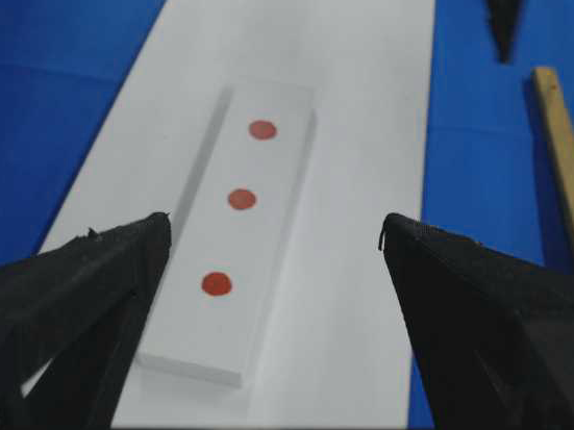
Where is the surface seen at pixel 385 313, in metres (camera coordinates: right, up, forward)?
(0.055, -0.055, 0.371)

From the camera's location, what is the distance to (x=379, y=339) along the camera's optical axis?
361 millimetres

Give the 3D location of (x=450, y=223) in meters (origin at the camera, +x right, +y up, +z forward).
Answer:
(0.103, -0.005, 0.419)

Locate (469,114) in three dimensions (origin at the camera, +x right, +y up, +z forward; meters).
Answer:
(0.132, 0.073, 0.483)

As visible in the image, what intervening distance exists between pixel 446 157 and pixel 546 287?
0.359 m

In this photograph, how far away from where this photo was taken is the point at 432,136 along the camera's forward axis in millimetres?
465

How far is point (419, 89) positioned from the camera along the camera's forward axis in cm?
48.9

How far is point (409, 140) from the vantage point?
1.496 ft

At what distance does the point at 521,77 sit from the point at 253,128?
22.3 centimetres

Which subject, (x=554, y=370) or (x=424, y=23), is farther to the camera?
(x=424, y=23)

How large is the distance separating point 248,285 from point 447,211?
0.479 ft

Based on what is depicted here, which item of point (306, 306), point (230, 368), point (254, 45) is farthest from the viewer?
point (254, 45)

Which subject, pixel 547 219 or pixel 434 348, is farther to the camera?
pixel 547 219

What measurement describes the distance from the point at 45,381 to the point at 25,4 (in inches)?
19.04

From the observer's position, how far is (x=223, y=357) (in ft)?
1.085

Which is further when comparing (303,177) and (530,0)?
(530,0)

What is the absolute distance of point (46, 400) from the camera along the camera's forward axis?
12.5cm

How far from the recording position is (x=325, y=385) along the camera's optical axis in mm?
343

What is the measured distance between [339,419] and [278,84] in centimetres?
23.1

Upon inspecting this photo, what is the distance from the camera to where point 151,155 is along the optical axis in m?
0.433

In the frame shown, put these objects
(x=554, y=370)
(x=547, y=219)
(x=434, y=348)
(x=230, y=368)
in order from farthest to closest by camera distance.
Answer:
(x=547, y=219), (x=230, y=368), (x=434, y=348), (x=554, y=370)

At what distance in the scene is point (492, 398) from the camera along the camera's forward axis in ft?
0.411

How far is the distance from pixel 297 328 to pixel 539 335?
0.908 feet
